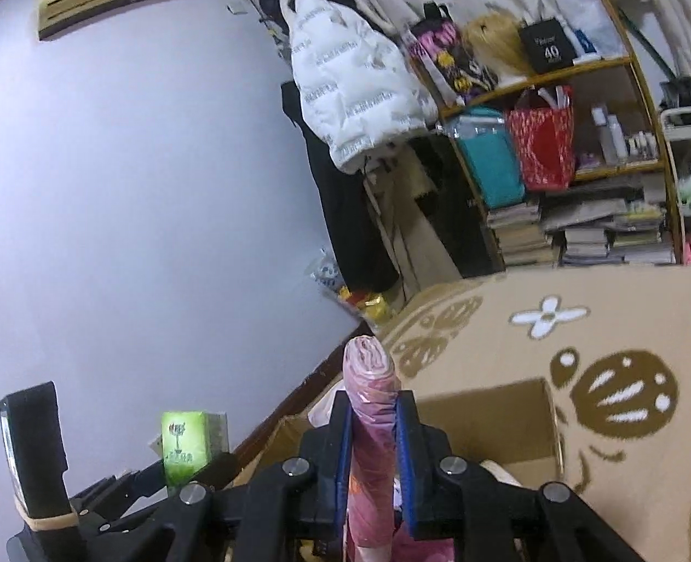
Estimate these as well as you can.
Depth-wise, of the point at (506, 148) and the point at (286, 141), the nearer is the point at (506, 148).
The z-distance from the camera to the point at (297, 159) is 4.4 feet.
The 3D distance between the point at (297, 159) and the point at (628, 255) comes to 4.2 feet.
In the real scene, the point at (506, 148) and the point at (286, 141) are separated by 2.8 feet, point to point.
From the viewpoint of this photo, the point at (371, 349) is 0.4 feet away.
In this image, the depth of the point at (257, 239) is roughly 4.0 feet.
